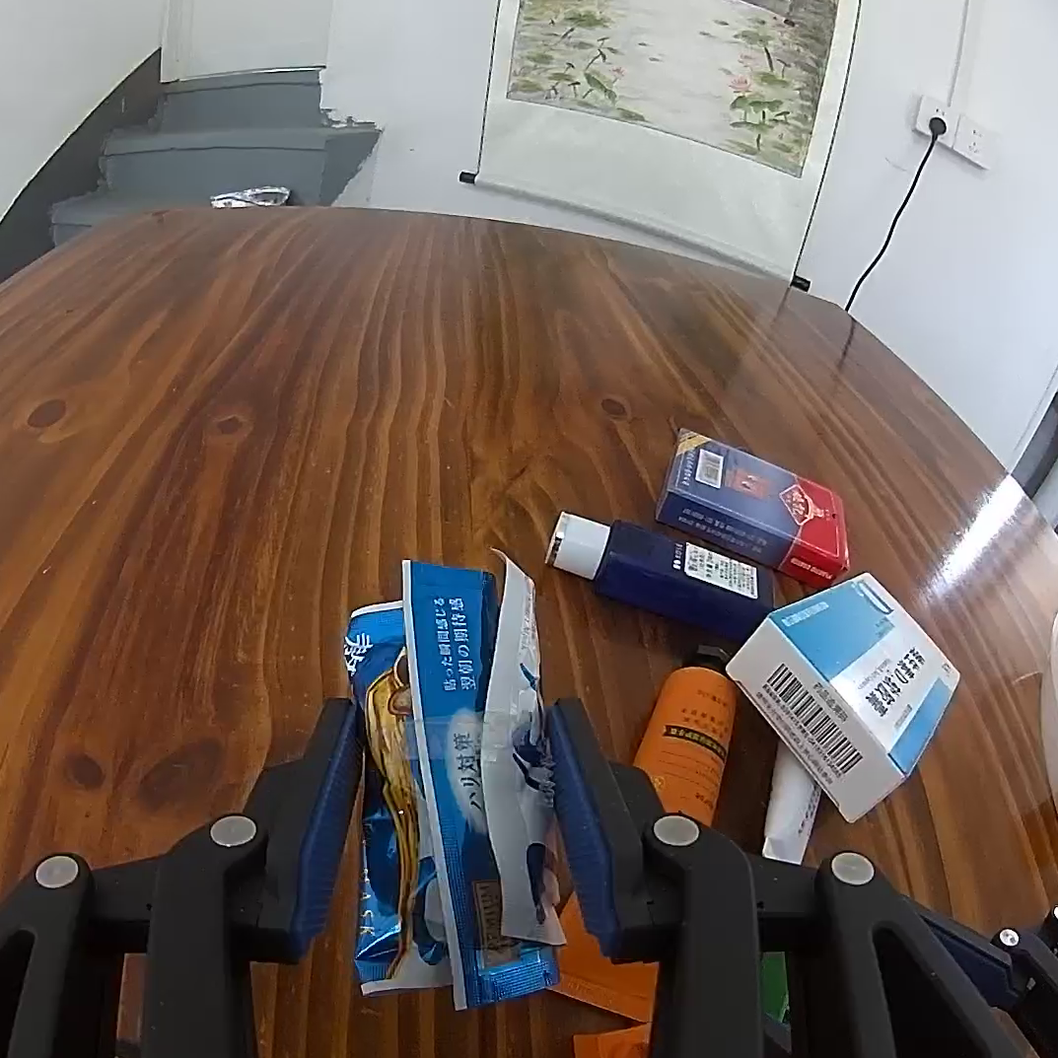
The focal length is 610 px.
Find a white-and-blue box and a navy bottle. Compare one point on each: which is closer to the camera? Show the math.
White-and-blue box: at (854, 686), depth ~ 14.0 cm
Navy bottle: at (706, 589), depth ~ 19.8 cm
Compare the depths: 14.0 < 19.8
Closer to the camera: white-and-blue box
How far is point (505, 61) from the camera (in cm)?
96.6
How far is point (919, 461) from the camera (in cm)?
35.2
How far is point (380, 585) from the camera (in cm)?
20.9
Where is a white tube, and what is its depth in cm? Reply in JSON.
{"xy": [794, 794], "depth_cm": 14.2}
